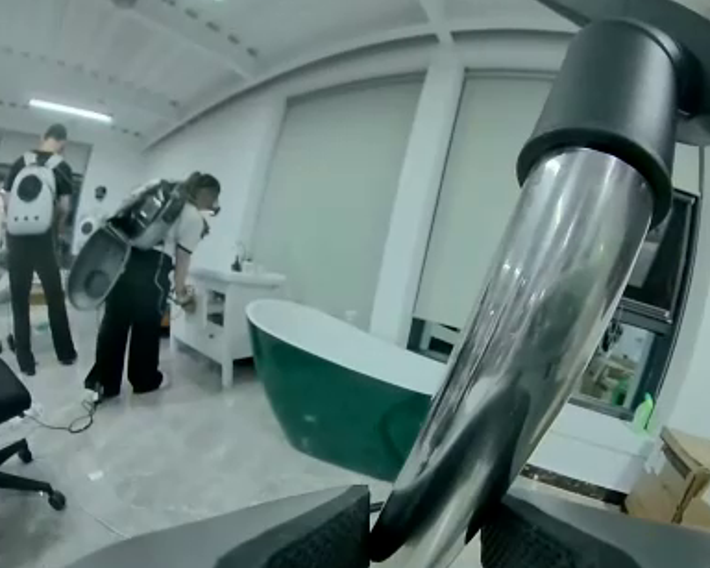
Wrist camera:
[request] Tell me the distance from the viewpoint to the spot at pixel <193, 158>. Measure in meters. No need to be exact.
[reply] About 3.34 m.
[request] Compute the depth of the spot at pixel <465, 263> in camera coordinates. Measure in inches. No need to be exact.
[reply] About 65 in.
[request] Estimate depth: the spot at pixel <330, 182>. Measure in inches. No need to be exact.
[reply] About 90 in.
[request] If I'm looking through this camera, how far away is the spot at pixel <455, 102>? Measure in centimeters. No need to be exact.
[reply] About 175 cm.
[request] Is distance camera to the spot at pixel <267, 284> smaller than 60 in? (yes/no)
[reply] No.
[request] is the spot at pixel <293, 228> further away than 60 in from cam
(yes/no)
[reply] Yes.
